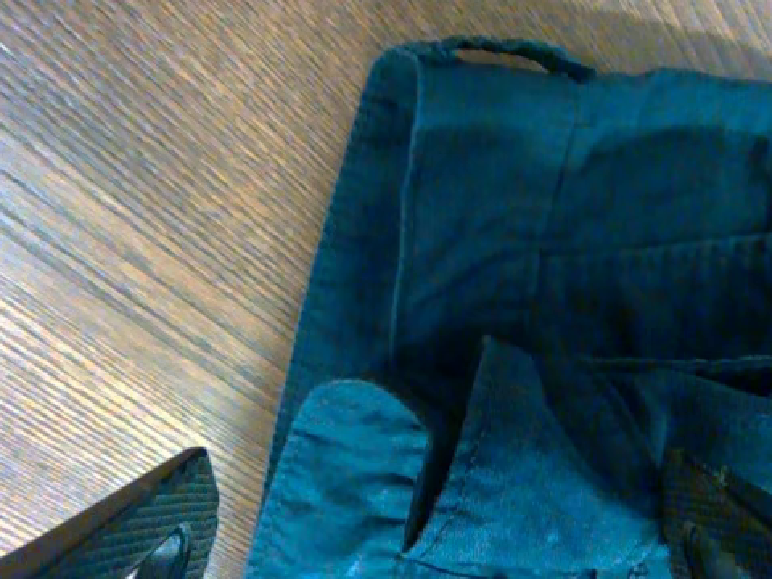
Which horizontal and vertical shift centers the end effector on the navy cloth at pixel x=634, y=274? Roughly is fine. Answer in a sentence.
You point straight at the navy cloth after moving 0.06 m right and 0.00 m up.
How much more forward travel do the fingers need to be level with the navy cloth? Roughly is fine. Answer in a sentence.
Only counting the approach direction, the navy cloth is forward of the fingertip plane by 0.08 m.
